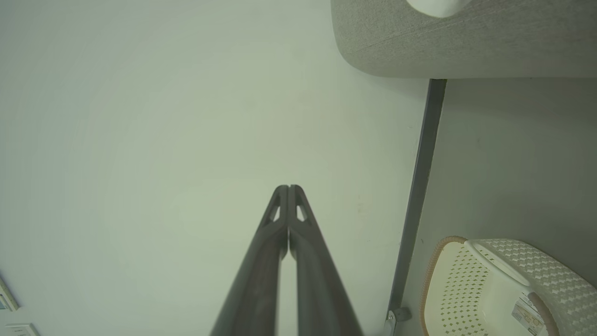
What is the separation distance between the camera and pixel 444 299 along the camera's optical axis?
21.49 inches

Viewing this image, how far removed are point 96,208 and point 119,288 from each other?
0.957 ft

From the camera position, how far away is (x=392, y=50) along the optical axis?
0.900 feet

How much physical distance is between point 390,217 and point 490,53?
2.017ft

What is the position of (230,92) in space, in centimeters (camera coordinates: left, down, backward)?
(15.5, -21.3, -51.7)

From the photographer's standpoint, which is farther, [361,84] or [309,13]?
[361,84]

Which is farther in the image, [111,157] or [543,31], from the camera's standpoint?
[111,157]

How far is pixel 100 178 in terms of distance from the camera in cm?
54.8

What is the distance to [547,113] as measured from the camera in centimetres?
37.0

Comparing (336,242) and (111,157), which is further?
(336,242)

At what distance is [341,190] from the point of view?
0.68 metres

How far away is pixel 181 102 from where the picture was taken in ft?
1.68

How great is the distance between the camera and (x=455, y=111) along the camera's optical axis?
56.5 cm

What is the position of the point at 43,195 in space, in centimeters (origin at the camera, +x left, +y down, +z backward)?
(63.9, 2.4, -54.3)

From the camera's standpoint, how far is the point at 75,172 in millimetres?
531

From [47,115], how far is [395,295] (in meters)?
1.18

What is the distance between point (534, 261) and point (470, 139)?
0.29 metres
